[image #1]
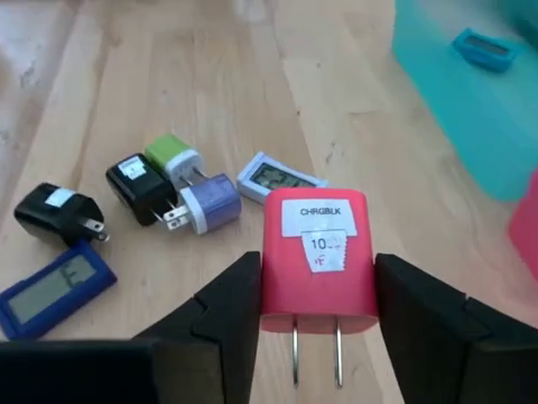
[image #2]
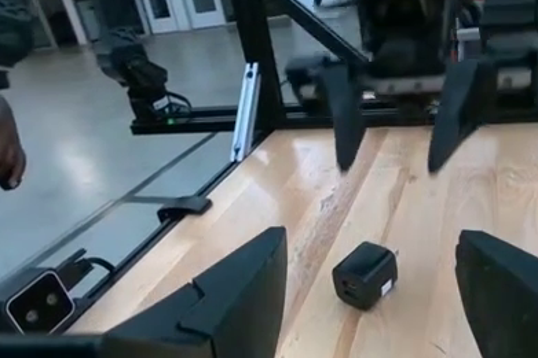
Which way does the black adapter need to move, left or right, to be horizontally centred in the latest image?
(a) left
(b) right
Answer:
(a)
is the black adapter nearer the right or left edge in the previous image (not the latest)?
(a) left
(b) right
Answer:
(a)
